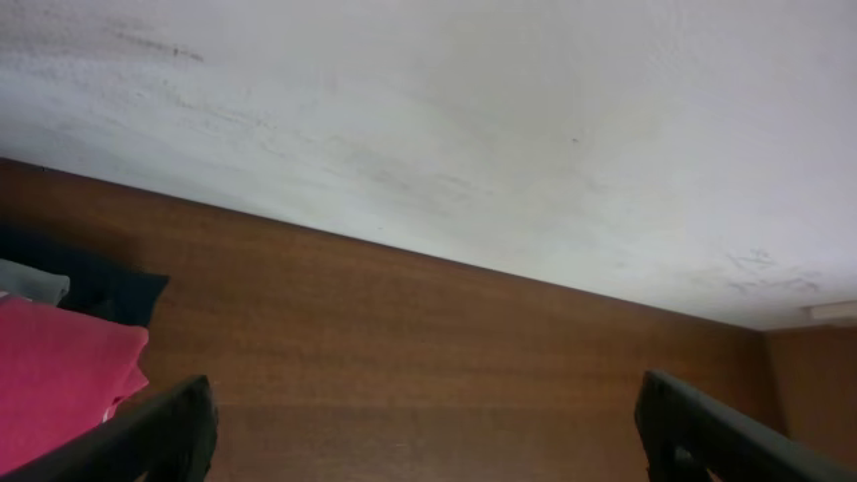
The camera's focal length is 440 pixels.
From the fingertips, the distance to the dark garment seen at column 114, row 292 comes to 0.260 m.
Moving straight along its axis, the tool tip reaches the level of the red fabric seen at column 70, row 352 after 0.060 m.
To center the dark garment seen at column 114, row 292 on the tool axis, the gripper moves 0.195 m to the left and 0.074 m down.
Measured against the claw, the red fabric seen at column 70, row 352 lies left.
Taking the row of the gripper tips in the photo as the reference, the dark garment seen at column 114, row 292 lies above it.
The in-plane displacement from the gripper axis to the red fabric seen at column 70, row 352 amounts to 0.139 m to the left and 0.040 m down.
